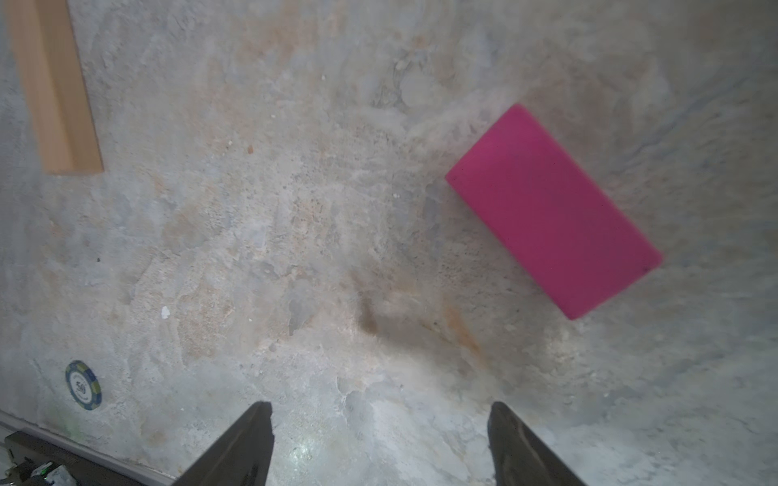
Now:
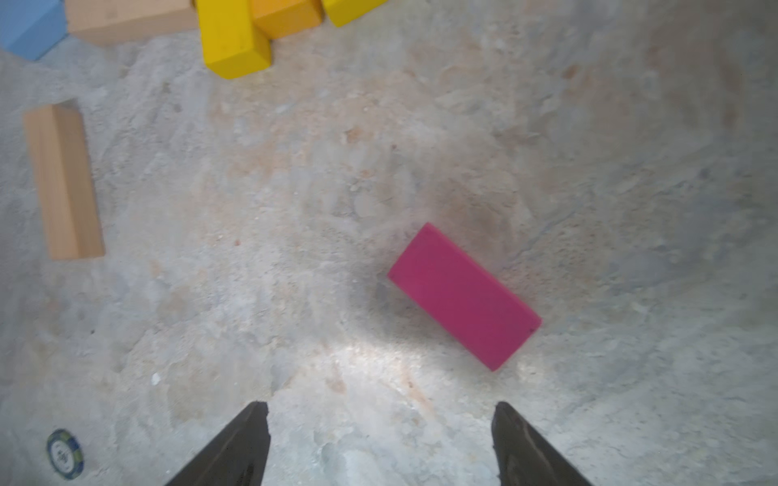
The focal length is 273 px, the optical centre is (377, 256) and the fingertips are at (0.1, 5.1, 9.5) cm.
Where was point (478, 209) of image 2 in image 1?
[583, 85]
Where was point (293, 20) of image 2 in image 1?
out of view
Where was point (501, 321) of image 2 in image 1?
[602, 248]
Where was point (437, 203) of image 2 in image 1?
[521, 80]
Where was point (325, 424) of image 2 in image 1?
[351, 370]
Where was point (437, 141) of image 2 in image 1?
out of view
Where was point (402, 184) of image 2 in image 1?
[471, 54]
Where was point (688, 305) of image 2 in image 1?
out of view
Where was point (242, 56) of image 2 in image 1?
out of view
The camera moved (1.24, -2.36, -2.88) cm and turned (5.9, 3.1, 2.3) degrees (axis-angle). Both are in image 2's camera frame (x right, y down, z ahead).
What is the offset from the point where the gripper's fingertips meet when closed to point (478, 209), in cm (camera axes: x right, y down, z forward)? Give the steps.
Match in image 1: (583, 85)
Lens distortion: small
With the camera's turn undone = (583, 85) rotated by (-5.9, -3.1, -2.3) degrees = (544, 120)
Disparity in y = 120 − 209 = -89 px
Pixels from centre = 120 − 256 = -136 px
Depth = (focal length × move down − pixels from centre × move ahead) ÷ disparity = (273 × (-2.36) − (-136) × (-2.88)) ÷ (-89) = (-644.28 − 391.68) ÷ (-89) = -1035.96 ÷ (-89) = 11.6 cm
Right of the camera = (x − centre x) × depth ÷ focal length = (478 − 377) × 11.6 ÷ 273 = 4.3 cm
Down from the camera = (y − centre y) × depth ÷ focal length = (209 − 256) × 11.6 ÷ 273 = -2.0 cm
Offset = (right, down, depth) − fingertips = (4.3, -2.0, 11.6) − (0.1, 5.1, 9.5) = (4.2, -7.1, 2.1) cm
Is that point where the fingertips would close? no
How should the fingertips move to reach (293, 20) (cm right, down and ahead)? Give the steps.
Match in image 1: out of view, so can't triangulate
Estimated depth ≈ 12.7 cm
Right of the camera ≈ -3.9 cm
Down from the camera ≈ -10.3 cm
Offset = (right, down, depth) − fingertips = (-3.9, -10.3, 12.7) − (0.1, 5.1, 9.5) = (-4.0, -15.4, 3.2) cm
Is that point where the fingertips would close? no
